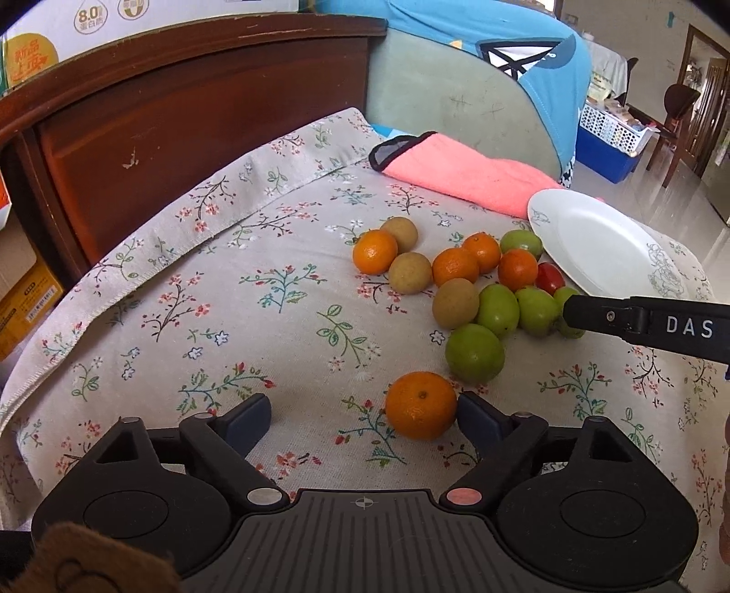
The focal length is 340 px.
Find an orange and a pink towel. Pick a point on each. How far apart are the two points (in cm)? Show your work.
Orange: pixel (422, 400), depth ≈ 14.6 cm
Pink towel: pixel (432, 161), depth ≈ 31.8 cm
Gap in the image plane ≈ 19.9 cm
Depth gap = 31.8 - 14.6 = 17.2 cm
Distance = sqrt(gap in the image plane^2 + depth gap^2) = sqrt(19.9^2 + 17.2^2) = 26.3 cm
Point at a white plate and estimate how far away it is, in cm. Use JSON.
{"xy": [607, 254], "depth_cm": 27.7}
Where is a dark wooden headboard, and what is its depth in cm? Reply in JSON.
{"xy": [112, 132], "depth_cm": 17.2}
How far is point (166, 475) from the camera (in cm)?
6.0
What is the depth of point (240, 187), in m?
0.274
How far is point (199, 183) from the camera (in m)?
0.272
